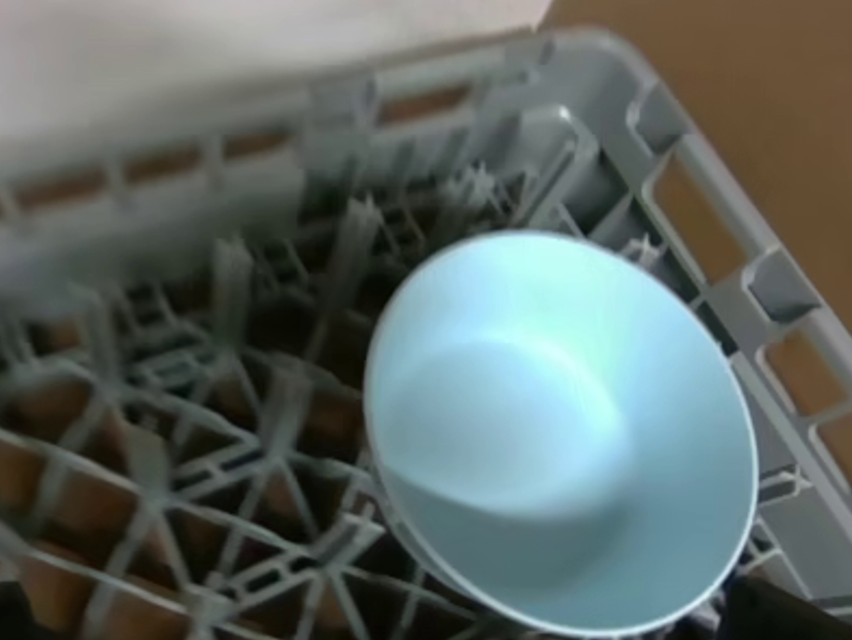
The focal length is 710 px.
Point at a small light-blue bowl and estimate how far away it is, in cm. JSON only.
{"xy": [562, 421], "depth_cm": 23.7}
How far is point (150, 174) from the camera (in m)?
0.28
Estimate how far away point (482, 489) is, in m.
0.22
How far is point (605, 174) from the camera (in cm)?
36.1
